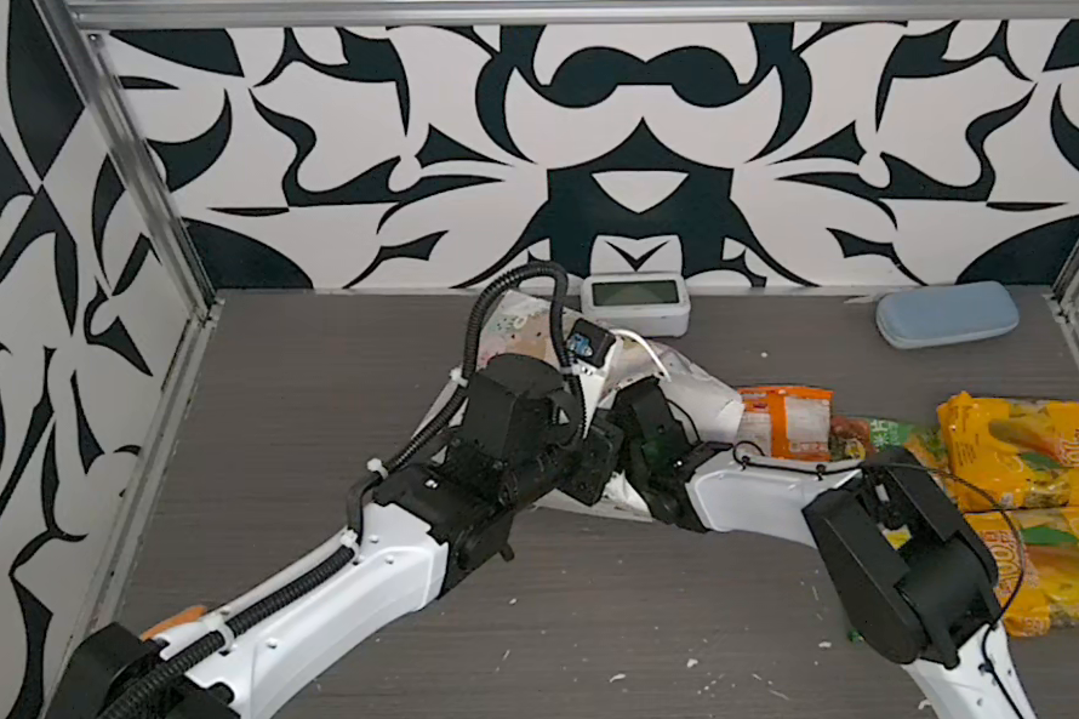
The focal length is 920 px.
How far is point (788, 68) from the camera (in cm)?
103.5
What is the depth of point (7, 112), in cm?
88.7
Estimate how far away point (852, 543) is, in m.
0.619
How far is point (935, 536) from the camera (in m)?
0.636
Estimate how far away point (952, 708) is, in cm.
64.0
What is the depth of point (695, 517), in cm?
81.5
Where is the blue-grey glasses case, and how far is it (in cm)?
(907, 318), 117.5 cm
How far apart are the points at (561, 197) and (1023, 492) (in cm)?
64.1
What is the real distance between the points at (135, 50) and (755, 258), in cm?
78.5
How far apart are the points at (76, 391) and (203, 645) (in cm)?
67.5
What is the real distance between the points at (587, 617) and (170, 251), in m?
0.723
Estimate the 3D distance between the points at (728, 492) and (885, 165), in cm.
57.5
